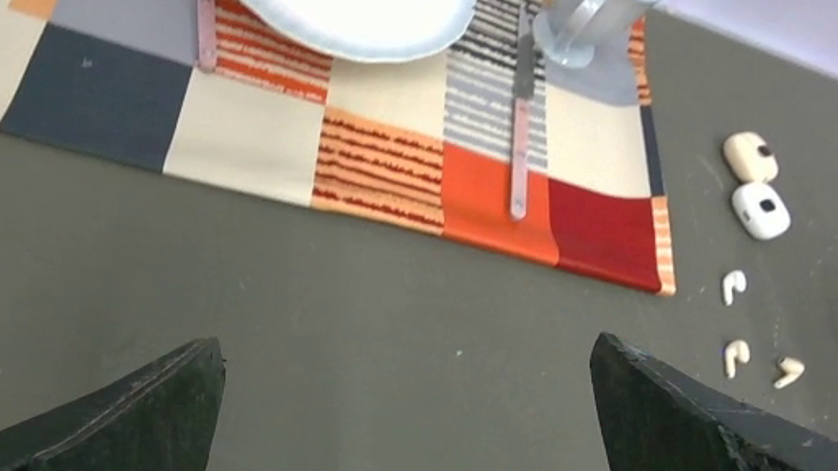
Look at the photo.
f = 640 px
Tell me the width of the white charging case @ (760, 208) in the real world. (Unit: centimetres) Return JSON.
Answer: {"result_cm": 4.1}
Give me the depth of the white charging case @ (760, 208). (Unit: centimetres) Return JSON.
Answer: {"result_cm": 56.2}
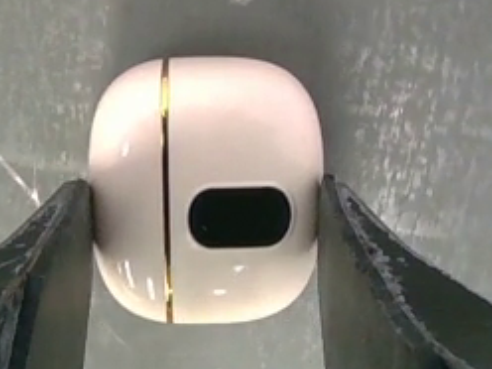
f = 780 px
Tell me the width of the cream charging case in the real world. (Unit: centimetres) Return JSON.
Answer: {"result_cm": 4.1}
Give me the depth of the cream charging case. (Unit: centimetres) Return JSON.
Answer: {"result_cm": 14.0}
